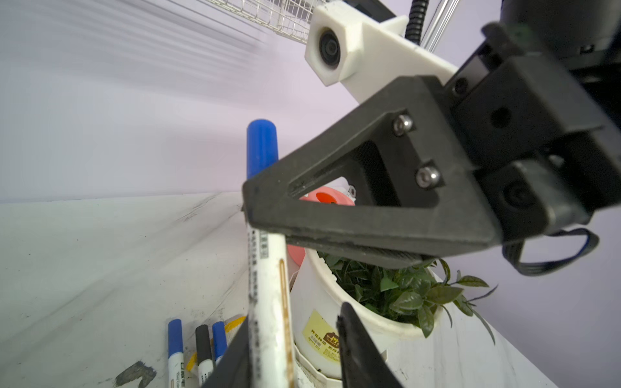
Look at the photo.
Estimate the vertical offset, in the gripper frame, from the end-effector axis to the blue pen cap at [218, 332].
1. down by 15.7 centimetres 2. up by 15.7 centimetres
1. down by 15.7 centimetres

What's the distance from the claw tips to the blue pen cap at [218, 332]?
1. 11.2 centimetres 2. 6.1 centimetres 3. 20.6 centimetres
3. 20.6 centimetres

